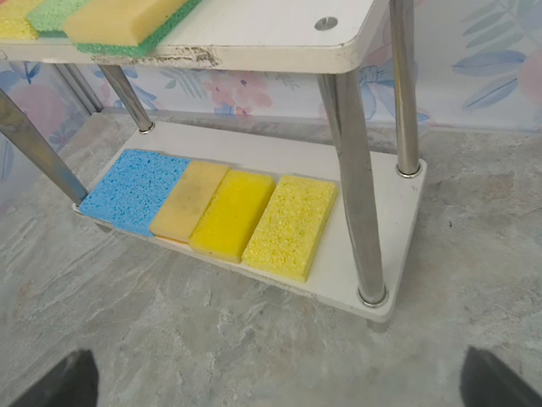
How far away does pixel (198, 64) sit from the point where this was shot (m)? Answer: 0.227 m
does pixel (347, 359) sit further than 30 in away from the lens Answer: Nope
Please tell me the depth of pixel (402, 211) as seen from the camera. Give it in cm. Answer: 44.8 cm
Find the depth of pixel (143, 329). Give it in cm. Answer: 53.8 cm
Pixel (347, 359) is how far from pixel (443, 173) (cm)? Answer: 27.0 cm
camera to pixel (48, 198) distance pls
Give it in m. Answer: 0.768 m
